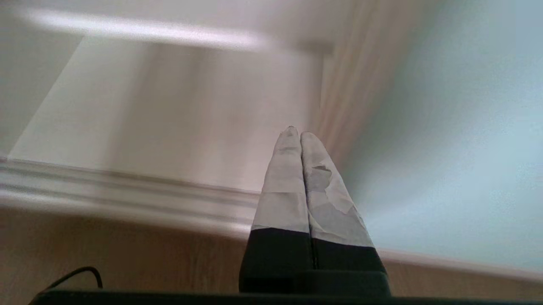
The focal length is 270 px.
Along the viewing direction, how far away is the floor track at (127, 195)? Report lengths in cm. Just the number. 64.6
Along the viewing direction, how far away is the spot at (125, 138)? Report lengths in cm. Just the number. 70.1
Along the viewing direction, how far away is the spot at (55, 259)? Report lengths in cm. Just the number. 64.5
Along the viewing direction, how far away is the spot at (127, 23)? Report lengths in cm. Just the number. 25.1
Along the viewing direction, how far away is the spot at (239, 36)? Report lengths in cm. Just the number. 24.4
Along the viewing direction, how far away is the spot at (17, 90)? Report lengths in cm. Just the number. 67.7
